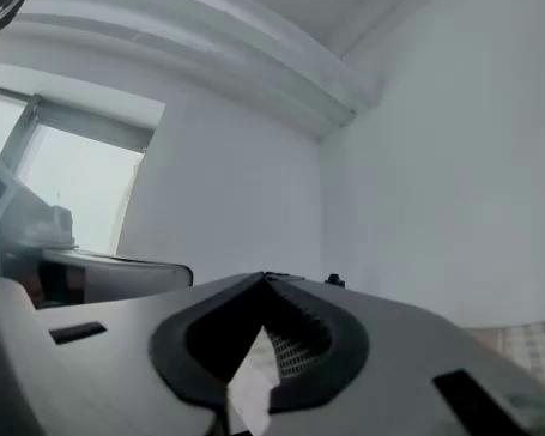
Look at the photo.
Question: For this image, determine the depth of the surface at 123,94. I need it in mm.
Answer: Approximately 626 mm

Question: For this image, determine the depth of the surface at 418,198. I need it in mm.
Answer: Approximately 635 mm

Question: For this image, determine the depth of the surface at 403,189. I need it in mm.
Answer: Approximately 695 mm

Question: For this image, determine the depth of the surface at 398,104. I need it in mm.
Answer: Approximately 674 mm

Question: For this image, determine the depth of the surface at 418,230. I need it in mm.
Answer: Approximately 633 mm

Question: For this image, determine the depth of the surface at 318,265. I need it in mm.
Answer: Approximately 1140 mm

